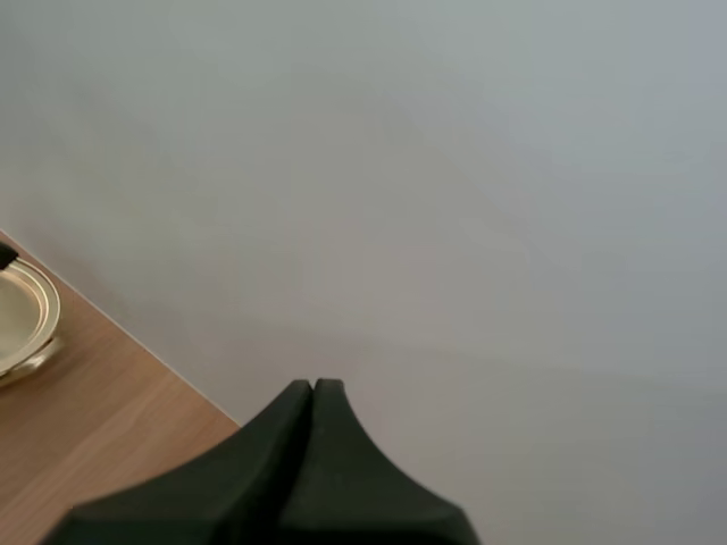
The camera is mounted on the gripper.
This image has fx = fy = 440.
Q: Depth reading at point (164, 153)?
A: 0.403 meters
Q: Depth reading at point (75, 210)?
A: 0.509 meters
Q: Depth reading at point (278, 167)?
A: 0.356 meters
